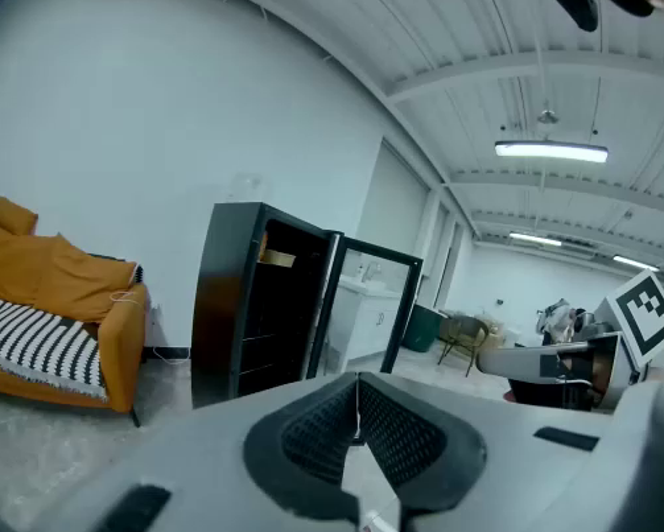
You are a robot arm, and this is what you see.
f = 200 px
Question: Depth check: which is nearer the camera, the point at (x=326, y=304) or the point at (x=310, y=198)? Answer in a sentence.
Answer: Depth-wise, of the point at (x=326, y=304) and the point at (x=310, y=198), the nearer is the point at (x=326, y=304).

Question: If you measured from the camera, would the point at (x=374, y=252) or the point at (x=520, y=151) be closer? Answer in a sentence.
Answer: Of the point at (x=520, y=151) and the point at (x=374, y=252), the one nearer the lens is the point at (x=374, y=252).

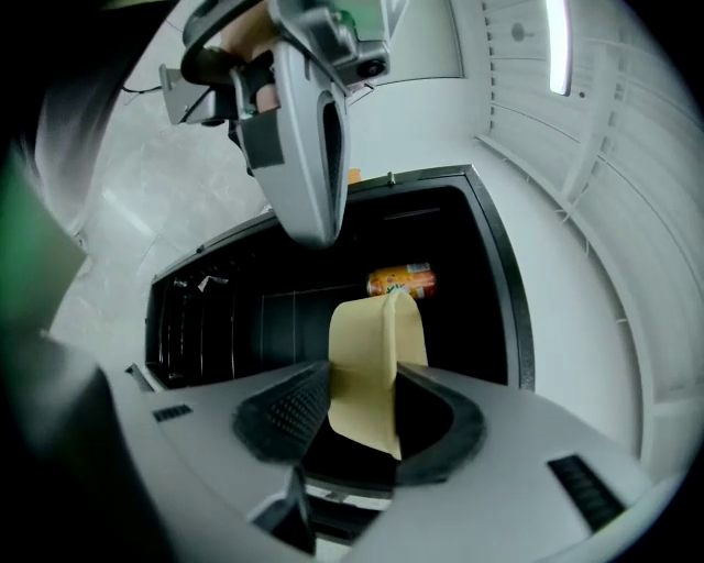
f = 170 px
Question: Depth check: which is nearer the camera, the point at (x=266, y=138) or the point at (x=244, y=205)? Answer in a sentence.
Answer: Depth-wise, of the point at (x=266, y=138) and the point at (x=244, y=205), the nearer is the point at (x=266, y=138).

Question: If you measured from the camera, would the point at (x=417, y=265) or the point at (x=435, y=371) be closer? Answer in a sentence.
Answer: Of the point at (x=435, y=371) and the point at (x=417, y=265), the one nearer the lens is the point at (x=435, y=371).

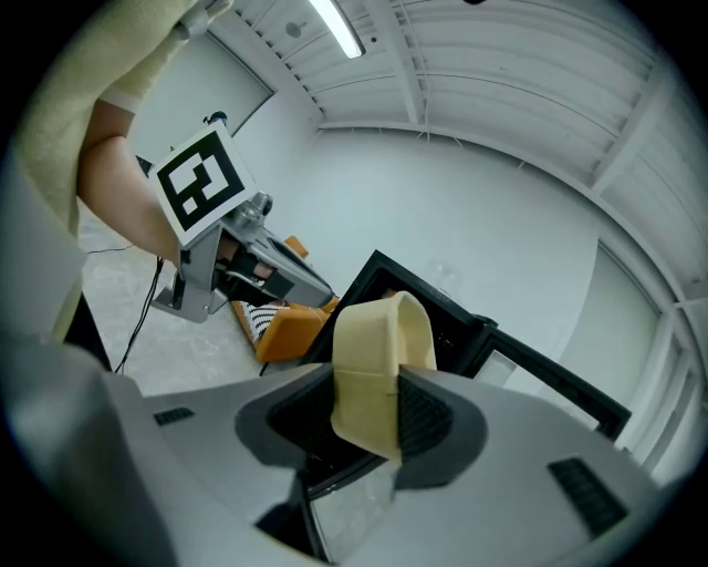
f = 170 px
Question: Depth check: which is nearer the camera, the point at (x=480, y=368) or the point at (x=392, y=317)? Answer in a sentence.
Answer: Depth-wise, of the point at (x=480, y=368) and the point at (x=392, y=317), the nearer is the point at (x=392, y=317).

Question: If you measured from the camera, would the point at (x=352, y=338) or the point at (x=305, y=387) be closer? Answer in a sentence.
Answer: Of the point at (x=305, y=387) and the point at (x=352, y=338), the one nearer the lens is the point at (x=305, y=387).

